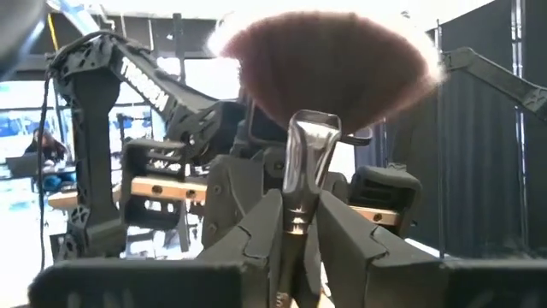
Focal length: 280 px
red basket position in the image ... No red basket in view
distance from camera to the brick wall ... Not in frame
